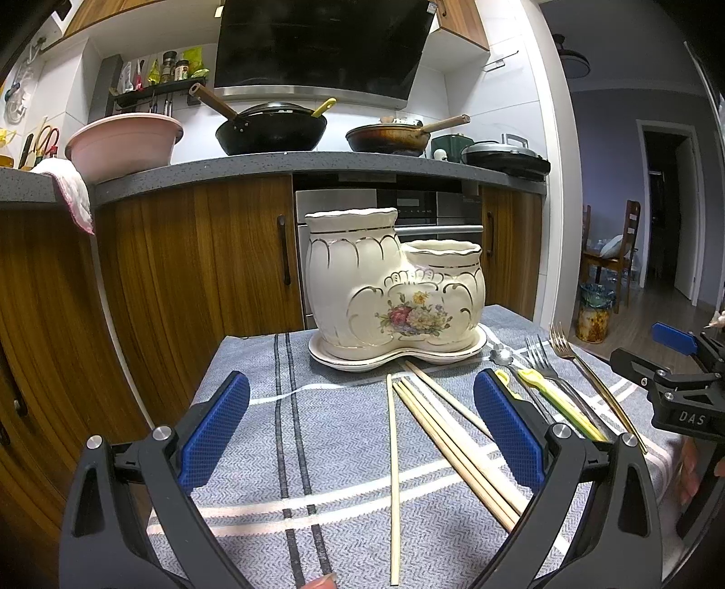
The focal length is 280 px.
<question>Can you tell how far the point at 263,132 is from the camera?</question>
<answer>~0.636 m</answer>
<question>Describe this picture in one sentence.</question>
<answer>An open gripper with blue pads faces a white floral ceramic holder, with chopsticks, forks and spoons laid out on a cloth-covered surface and pans on a counter behind.</answer>
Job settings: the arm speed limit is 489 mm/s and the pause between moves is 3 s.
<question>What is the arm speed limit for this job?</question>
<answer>489 mm/s</answer>
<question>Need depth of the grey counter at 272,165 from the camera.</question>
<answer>~0.503 m</answer>
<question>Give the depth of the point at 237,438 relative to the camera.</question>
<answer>~0.179 m</answer>
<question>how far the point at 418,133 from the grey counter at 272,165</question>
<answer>~0.584 m</answer>
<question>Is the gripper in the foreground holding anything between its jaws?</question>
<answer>No, it looks empty.</answer>
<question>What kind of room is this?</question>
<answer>It is a kitchen with wooden cabinets and a grey countertop.</answer>
